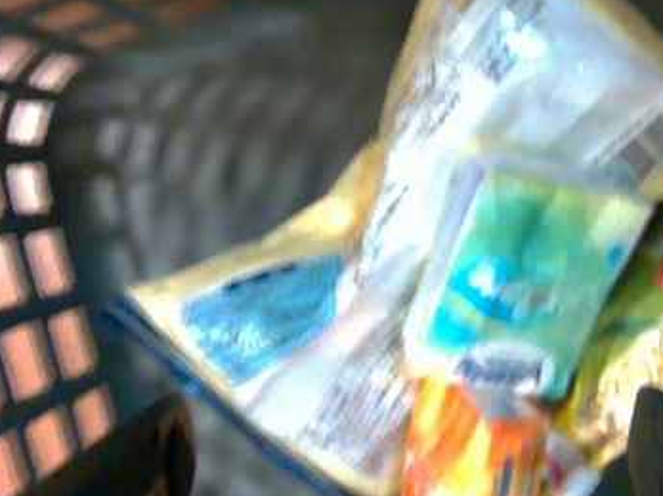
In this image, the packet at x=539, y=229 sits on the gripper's right.
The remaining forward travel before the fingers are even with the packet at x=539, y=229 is 4 in.
